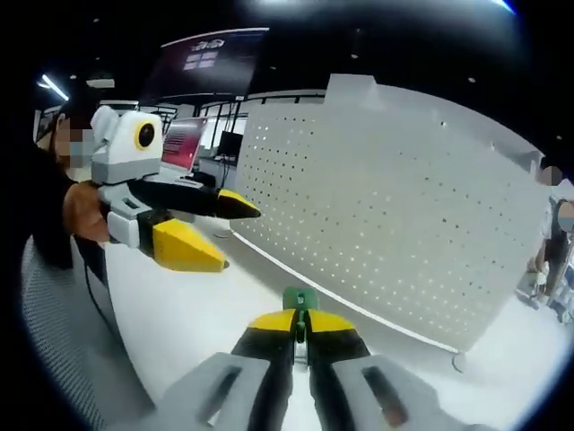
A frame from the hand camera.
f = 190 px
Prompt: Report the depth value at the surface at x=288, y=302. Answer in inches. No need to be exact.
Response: 5 in

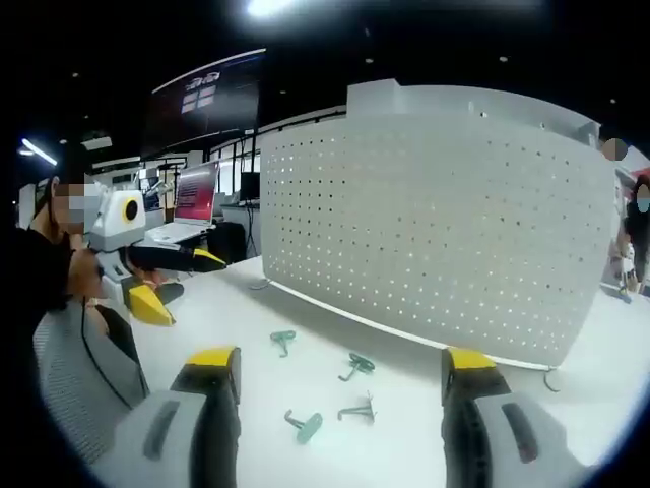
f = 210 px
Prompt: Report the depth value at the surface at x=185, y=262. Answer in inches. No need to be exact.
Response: 9 in

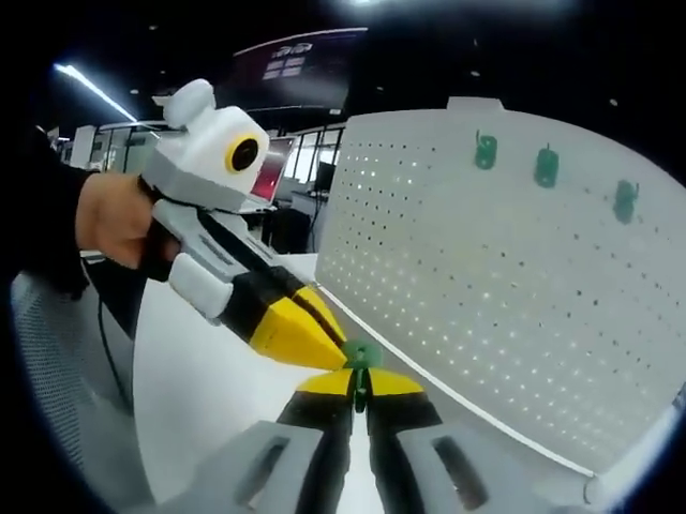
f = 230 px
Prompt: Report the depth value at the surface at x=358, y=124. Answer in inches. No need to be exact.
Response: 15 in

